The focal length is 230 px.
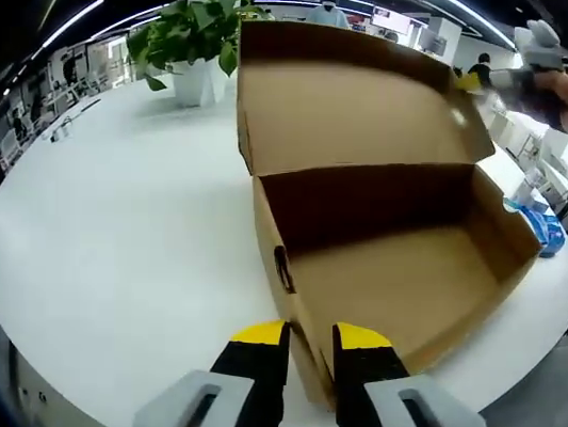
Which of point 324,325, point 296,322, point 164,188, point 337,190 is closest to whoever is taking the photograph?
point 296,322

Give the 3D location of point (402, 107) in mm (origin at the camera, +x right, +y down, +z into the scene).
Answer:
(128, -121, 206)

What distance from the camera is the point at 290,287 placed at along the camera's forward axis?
0.106m

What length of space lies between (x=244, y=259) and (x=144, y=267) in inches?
4.39

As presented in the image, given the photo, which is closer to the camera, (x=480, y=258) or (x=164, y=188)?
(x=480, y=258)

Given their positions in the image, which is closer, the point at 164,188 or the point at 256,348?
the point at 256,348

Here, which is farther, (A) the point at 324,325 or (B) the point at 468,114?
(B) the point at 468,114

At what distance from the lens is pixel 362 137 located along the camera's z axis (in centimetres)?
18.5

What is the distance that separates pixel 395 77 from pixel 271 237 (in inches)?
9.90

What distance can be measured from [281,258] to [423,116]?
0.770 ft

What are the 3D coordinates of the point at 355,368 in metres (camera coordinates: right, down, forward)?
(0.024, 0.056, 0.064)

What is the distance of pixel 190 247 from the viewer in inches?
8.71

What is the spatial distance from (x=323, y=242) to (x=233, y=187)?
142 mm

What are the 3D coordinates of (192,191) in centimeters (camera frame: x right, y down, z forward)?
(-12.2, -2.9, 27.9)

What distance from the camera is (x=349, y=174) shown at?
6.75 inches

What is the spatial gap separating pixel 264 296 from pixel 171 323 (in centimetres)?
9.2

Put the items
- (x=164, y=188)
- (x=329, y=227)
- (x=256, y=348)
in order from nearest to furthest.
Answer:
(x=256, y=348)
(x=329, y=227)
(x=164, y=188)

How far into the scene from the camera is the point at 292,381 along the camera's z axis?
5.46 inches

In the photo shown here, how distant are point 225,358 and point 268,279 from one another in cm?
13.1

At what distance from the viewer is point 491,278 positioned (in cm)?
18.0

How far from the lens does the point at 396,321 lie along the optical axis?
15.9cm

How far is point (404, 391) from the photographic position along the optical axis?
4.6 cm

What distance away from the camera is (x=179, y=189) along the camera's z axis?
0.925ft
